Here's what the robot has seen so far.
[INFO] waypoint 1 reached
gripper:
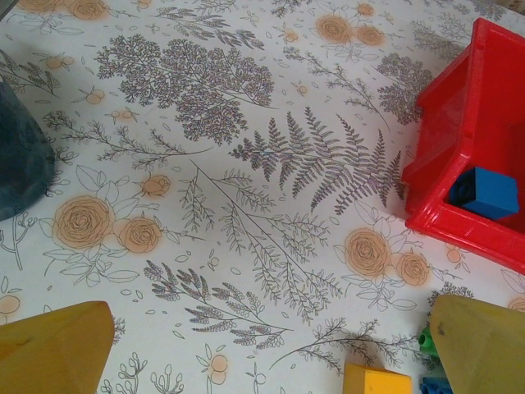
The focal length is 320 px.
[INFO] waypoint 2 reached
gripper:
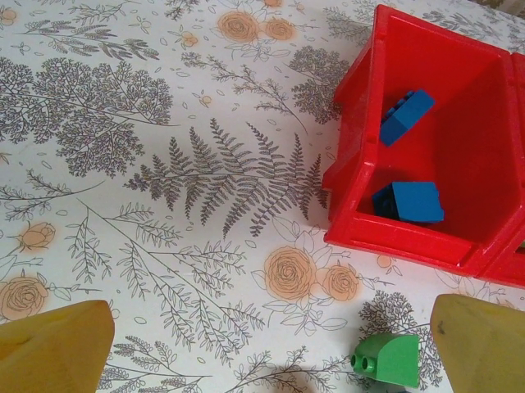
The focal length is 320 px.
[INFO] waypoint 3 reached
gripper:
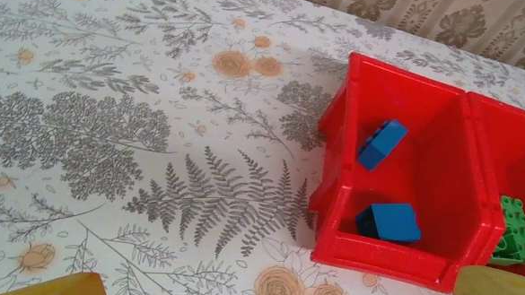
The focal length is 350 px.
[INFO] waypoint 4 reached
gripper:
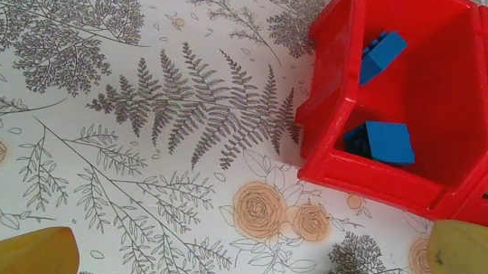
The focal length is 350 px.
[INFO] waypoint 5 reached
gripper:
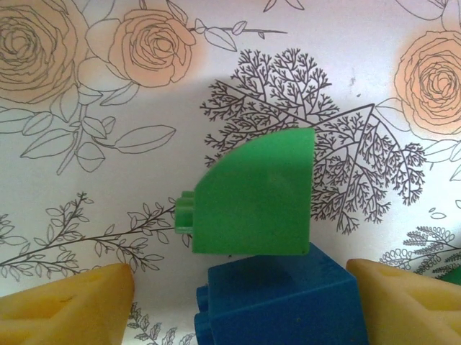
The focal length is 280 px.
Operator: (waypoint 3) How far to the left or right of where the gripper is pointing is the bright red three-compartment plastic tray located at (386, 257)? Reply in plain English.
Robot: For the bright red three-compartment plastic tray located at (386, 257): 8.4cm to the right.
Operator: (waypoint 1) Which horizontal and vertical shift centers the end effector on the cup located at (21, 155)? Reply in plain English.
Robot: You'd go 14.6cm to the left and 1.3cm up.
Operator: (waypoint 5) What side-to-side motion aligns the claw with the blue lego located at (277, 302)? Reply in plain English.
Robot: For the blue lego located at (277, 302): 0.9cm to the right.
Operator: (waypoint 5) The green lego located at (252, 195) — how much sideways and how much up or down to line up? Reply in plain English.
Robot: I'd say 0.3cm to the right and 3.8cm up.
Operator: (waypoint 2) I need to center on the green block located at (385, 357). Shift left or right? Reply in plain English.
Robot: My answer: right.
